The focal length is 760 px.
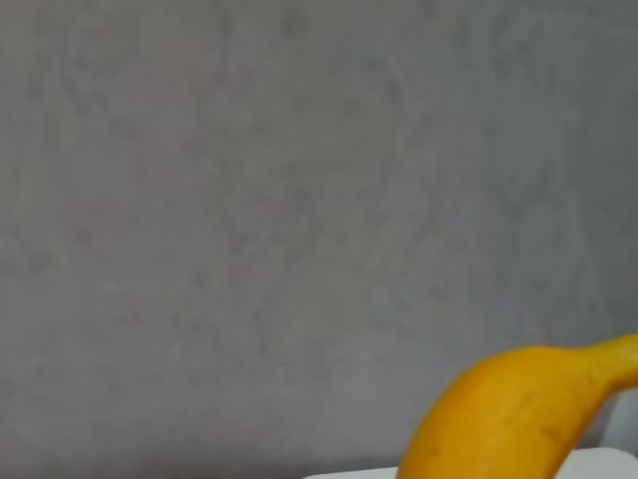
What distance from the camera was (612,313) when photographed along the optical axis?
28.88 inches

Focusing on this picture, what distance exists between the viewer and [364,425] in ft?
2.09

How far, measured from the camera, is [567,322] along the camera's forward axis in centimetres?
70.8

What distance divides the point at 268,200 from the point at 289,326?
0.10m

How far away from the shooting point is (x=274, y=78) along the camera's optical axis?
48.9 cm

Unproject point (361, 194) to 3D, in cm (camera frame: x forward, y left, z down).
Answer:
(55.1, -3.0, -3.2)

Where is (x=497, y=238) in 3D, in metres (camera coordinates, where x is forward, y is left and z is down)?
(0.629, -0.144, -0.001)

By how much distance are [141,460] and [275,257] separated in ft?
0.58

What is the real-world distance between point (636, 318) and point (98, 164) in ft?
1.77

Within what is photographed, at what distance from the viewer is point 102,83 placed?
17.30 inches

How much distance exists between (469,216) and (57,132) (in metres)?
0.32

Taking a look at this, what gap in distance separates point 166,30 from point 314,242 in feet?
0.59

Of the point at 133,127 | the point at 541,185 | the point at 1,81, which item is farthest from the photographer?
the point at 541,185

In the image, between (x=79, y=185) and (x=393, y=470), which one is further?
(x=393, y=470)

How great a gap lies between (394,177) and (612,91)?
7.89 inches

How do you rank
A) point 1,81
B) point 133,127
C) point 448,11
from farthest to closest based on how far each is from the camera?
1. point 448,11
2. point 133,127
3. point 1,81

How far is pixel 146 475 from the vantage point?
1.800 feet

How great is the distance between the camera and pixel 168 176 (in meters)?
0.48

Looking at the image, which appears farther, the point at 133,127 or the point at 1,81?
the point at 133,127

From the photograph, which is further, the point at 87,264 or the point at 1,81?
the point at 87,264

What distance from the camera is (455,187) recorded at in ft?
1.93

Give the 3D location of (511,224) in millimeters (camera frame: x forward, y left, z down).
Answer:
(630, -155, -12)

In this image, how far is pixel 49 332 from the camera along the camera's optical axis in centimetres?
47.6
